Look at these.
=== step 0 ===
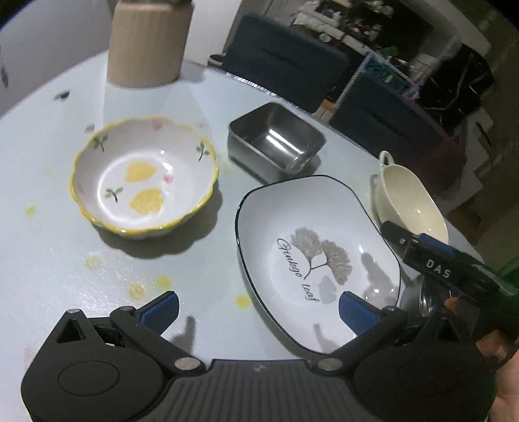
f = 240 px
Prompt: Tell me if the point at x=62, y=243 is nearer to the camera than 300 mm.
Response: Yes

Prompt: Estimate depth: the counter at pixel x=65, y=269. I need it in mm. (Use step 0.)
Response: 171 mm

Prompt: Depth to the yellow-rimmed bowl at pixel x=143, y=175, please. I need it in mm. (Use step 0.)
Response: 234 mm

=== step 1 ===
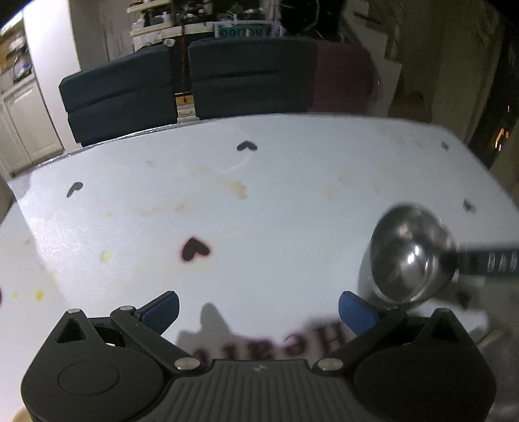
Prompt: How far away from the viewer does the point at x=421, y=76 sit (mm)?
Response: 1576 mm

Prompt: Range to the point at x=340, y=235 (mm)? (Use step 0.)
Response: 308 mm

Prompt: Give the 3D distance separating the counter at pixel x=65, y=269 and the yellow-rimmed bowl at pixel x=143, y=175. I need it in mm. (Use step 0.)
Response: 128 mm

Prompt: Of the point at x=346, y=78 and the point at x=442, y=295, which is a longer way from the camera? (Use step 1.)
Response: The point at x=346, y=78

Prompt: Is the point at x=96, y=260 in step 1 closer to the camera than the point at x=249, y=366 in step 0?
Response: No

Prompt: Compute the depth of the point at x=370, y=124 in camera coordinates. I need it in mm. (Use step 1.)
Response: 371 mm

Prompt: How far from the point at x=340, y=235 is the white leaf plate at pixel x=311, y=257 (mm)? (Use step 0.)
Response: 60 mm

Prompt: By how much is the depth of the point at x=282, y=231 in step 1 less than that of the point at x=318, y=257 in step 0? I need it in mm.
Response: 59 mm

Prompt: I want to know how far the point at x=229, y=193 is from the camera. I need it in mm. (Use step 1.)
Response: 249 mm

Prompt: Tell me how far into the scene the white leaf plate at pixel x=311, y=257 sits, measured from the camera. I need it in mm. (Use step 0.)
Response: 277 mm

